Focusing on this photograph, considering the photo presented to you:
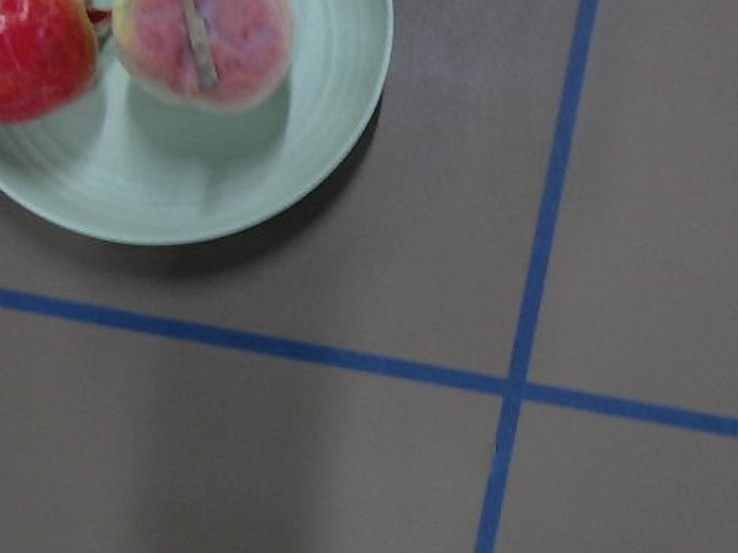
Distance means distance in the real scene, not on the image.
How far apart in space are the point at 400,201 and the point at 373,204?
15 mm

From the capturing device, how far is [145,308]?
39.1 centimetres

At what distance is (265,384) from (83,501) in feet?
0.360

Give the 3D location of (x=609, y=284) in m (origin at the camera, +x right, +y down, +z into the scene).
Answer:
(0.129, 0.004, 0.391)

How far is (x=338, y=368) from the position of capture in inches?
15.29

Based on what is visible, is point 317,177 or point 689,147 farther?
point 689,147

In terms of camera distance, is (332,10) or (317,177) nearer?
(317,177)

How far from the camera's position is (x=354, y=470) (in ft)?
1.261

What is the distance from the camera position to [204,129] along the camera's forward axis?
1.282 feet

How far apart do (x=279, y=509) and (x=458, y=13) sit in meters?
0.282

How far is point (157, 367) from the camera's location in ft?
1.274

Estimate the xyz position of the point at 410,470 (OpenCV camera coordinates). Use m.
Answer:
(0.022, 0.102, 0.384)

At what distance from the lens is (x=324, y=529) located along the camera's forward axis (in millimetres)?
382

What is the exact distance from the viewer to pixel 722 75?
0.401 m

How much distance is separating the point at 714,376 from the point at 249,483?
0.252m

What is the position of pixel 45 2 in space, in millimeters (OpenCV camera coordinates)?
(-145, -123, 338)

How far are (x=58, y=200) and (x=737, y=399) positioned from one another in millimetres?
366

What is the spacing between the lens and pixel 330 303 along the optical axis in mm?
391

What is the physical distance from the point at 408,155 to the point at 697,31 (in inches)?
6.86

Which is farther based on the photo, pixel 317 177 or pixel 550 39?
pixel 550 39

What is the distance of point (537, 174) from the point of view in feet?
1.301
